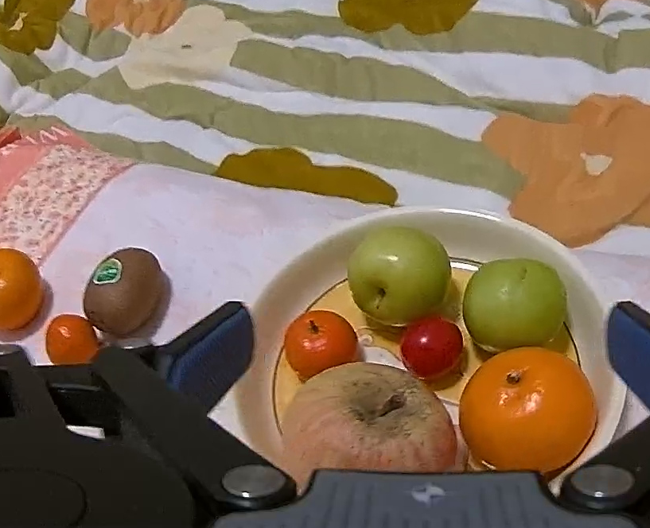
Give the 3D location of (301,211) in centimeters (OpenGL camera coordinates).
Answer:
(-1.7, 3.8, -42.5)

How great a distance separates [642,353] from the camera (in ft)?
0.350

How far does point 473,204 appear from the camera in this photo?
2.070 feet

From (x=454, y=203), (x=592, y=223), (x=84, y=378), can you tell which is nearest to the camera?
(x=84, y=378)

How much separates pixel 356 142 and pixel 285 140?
0.105 m

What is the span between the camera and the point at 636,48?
694 millimetres

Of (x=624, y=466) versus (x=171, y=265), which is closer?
(x=624, y=466)

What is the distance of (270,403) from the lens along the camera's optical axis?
1.019 feet

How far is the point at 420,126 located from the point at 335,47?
250 millimetres

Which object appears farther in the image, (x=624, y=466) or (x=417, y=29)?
(x=417, y=29)

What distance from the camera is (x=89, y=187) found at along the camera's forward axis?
48.1 centimetres

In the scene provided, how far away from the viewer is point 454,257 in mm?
350

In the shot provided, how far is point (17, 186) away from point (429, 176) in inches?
17.53

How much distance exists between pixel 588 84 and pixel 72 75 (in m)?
0.906

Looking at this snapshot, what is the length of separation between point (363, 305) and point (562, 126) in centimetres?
49.2

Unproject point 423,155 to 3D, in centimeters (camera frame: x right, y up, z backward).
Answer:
(11.6, 12.8, -68.7)

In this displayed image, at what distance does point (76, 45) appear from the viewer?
3.471 feet

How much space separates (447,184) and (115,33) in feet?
2.493

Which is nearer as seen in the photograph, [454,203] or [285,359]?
[285,359]

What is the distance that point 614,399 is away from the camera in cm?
24.7

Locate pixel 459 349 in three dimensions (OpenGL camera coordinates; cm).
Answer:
(6.6, -4.4, -29.3)

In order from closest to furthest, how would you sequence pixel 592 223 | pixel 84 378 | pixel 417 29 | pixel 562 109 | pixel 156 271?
pixel 84 378, pixel 156 271, pixel 592 223, pixel 562 109, pixel 417 29

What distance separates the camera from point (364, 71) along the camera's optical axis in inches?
32.20
